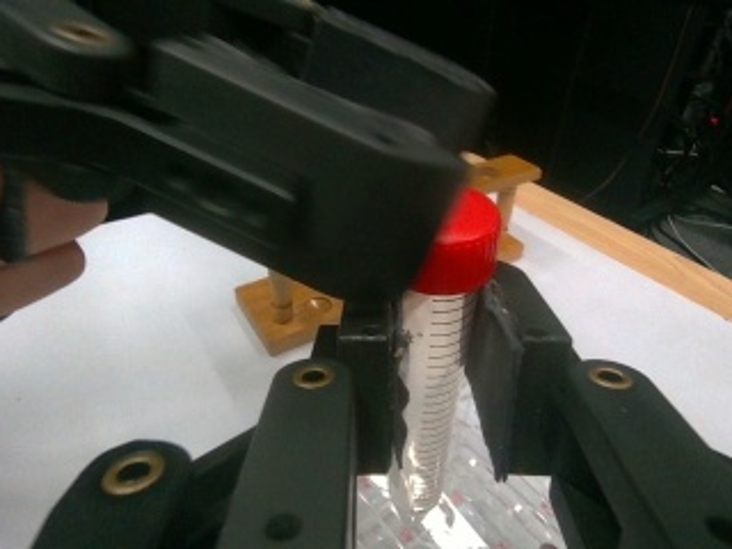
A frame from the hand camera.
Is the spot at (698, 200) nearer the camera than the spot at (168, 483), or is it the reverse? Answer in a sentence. The nearer to the camera, of the spot at (698, 200) and the spot at (168, 483), is the spot at (168, 483).
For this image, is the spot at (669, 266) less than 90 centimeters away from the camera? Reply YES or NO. YES
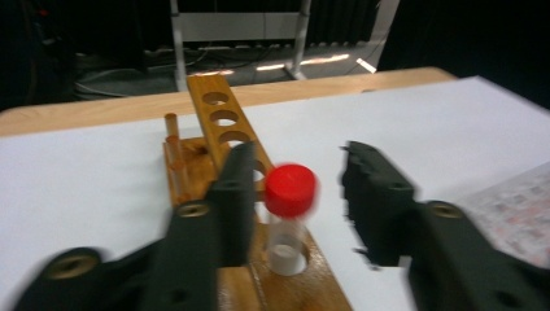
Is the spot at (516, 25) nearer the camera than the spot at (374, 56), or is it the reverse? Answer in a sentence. The nearer to the camera, of the spot at (516, 25) and the spot at (374, 56), is the spot at (516, 25).
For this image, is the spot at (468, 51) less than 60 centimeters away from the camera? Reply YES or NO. NO
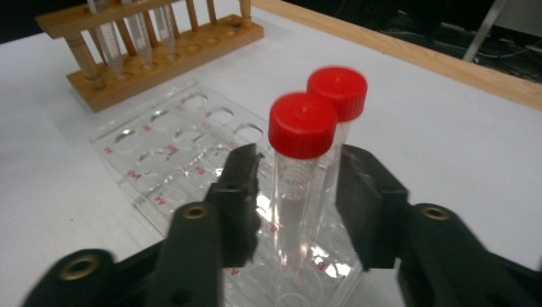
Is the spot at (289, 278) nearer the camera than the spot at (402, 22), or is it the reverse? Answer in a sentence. The nearer to the camera, of the spot at (289, 278) and the spot at (402, 22), is the spot at (289, 278).
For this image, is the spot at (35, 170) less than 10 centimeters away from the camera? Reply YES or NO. NO
